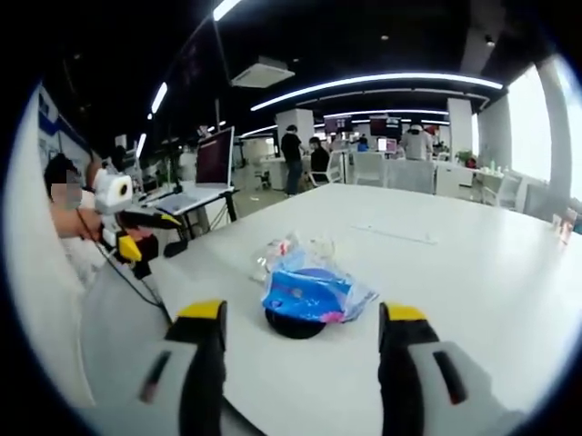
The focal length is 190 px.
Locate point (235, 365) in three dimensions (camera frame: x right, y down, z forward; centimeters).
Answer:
(-9.7, 21.9, 21.4)

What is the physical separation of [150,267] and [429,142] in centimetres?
308.5

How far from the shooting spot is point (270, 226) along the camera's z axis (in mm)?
701

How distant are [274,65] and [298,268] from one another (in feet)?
10.914

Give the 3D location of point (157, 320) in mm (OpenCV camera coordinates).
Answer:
(-306, 216, 285)

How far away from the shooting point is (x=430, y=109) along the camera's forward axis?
4028mm

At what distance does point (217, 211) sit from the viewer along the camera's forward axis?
2.074 metres

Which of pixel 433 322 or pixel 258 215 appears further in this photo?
pixel 258 215

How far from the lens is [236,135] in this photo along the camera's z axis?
561.9cm

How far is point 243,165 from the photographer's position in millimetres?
5568

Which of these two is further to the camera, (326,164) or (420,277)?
(326,164)

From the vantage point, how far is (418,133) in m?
2.006

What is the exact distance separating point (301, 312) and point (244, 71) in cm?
338.3

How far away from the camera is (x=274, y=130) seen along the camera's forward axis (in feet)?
19.313

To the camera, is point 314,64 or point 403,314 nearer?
point 403,314

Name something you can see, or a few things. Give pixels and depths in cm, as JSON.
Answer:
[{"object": "blue plastic bag", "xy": [308, 293], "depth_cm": 29.9}]

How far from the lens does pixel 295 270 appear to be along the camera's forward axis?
0.385 m

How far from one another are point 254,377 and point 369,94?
6091 mm
